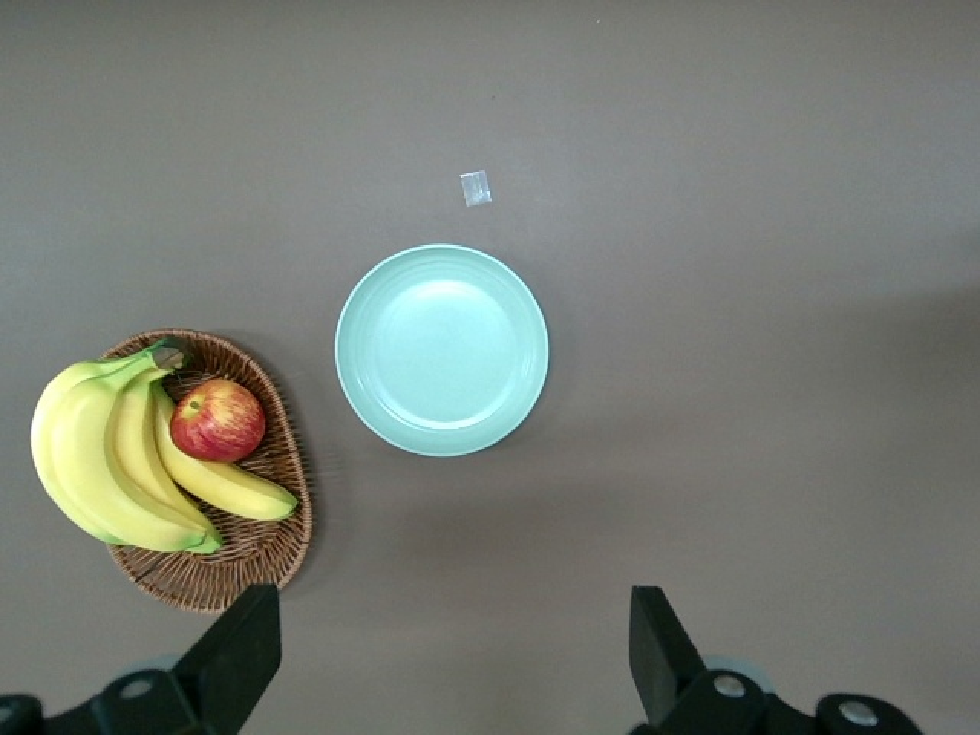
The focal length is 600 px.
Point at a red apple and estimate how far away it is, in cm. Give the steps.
Position in the image: (219, 420)
Edge pixels: (188, 453), (250, 392)
Size in pixels = √((250 - 188)² + (453 - 392)²) = 87 px
Physical size ≈ 7.3 cm
Depth = focal length · physical size / size in pixels = 600 · 7.3 / 87 = 50.3 cm
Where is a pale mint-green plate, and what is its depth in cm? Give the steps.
Position in the image: (440, 329)
Edge pixels: (336, 350), (547, 350)
Size in pixels = 547 - 336 = 211 px
Physical size ≈ 19.6 cm
Depth = focal length · physical size / size in pixels = 600 · 19.6 / 211 = 55.7 cm
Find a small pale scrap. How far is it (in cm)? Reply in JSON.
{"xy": [475, 182], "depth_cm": 55.4}
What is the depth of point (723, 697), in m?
0.100
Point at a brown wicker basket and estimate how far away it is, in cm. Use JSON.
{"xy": [264, 550], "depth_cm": 58.8}
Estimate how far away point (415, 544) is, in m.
0.599
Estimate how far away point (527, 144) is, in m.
0.550
